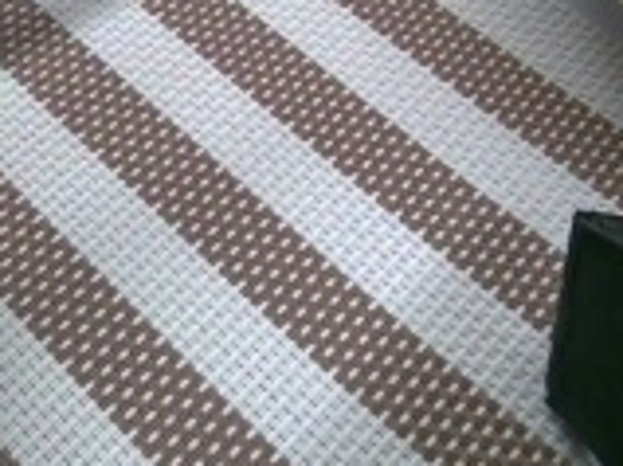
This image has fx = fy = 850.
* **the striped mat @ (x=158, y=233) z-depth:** 0.11m.
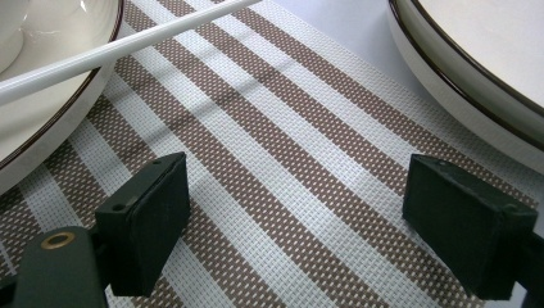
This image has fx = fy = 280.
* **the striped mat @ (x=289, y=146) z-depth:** 0.11m.
